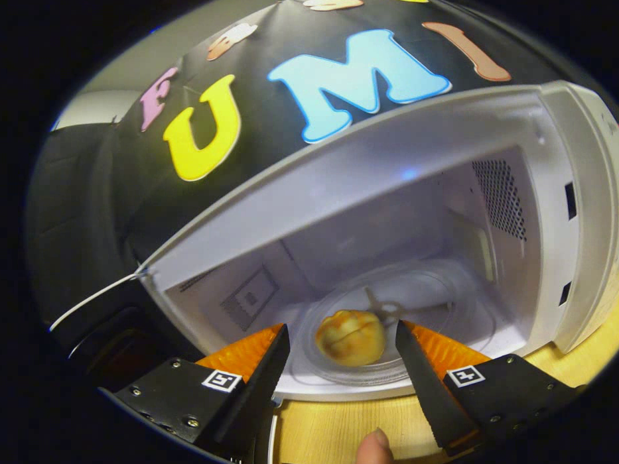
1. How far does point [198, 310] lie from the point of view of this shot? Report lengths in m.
About 0.156 m.
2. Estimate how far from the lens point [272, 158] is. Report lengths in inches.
Approximately 16.9 in.
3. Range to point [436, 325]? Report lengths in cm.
I'd say 16.4 cm.
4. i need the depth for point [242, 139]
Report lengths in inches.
17.3 in from the camera.
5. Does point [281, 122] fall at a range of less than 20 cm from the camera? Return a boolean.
False
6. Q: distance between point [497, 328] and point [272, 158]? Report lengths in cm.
I get 47.7 cm.
